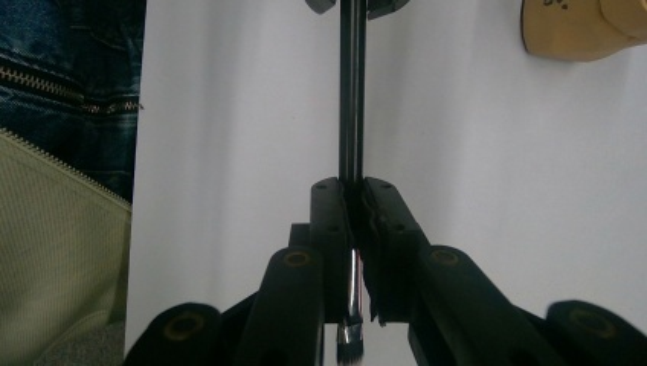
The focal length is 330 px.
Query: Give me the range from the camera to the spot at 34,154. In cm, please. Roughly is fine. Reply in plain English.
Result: Estimated at 17 cm.
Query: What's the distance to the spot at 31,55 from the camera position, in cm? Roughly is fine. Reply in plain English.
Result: 16 cm from the camera.
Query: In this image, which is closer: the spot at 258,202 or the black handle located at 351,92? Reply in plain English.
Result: the black handle located at 351,92
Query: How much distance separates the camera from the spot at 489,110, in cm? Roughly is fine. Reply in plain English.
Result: Approximately 24 cm.
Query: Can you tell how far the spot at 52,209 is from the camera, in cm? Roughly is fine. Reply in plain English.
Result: Maybe 18 cm.
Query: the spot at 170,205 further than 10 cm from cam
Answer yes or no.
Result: Yes.
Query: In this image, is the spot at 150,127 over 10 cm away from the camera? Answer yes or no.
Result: Yes.
